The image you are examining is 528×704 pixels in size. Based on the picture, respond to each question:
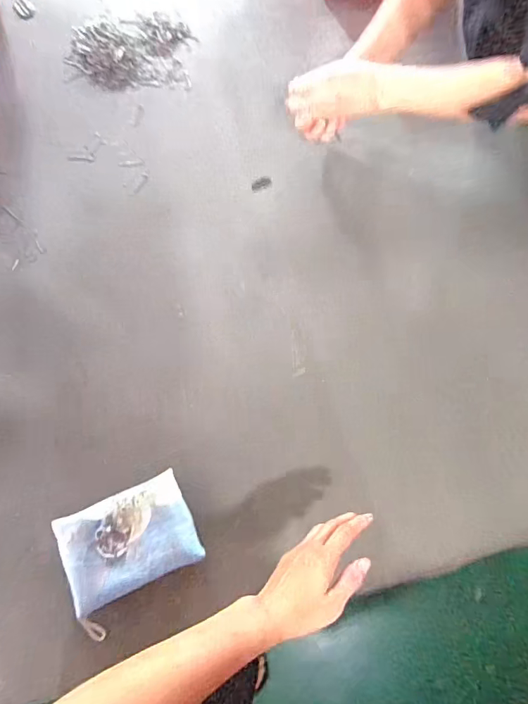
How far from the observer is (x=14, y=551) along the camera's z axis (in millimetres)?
575

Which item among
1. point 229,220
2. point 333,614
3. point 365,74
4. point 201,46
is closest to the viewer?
point 333,614

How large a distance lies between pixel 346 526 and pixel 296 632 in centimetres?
11.0

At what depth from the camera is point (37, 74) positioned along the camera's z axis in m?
0.764

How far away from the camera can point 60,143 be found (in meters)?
0.729

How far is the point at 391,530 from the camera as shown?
57.9cm

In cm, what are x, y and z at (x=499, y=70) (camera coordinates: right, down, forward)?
(27.9, -33.4, 50.7)

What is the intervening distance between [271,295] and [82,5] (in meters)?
0.679

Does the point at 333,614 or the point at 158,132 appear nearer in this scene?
the point at 333,614

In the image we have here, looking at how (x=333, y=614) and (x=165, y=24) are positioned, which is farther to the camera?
(x=165, y=24)

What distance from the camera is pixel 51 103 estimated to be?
750 millimetres

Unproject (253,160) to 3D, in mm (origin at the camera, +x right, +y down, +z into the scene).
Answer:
(-17, -328, 731)

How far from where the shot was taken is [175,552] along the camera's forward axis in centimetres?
53.8

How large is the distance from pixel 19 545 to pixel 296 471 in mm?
387

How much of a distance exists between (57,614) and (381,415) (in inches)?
19.84

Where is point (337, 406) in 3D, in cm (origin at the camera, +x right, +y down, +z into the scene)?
(10.7, 8.0, 62.4)

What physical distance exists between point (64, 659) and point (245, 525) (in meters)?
0.269

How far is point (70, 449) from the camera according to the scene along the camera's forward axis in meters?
0.606

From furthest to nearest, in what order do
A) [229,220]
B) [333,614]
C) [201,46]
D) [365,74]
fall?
[201,46], [229,220], [365,74], [333,614]

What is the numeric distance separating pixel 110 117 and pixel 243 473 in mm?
639

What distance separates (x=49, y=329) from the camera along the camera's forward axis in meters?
0.622

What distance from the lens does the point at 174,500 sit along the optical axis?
1.823 feet

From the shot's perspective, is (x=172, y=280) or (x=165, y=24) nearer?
(x=172, y=280)
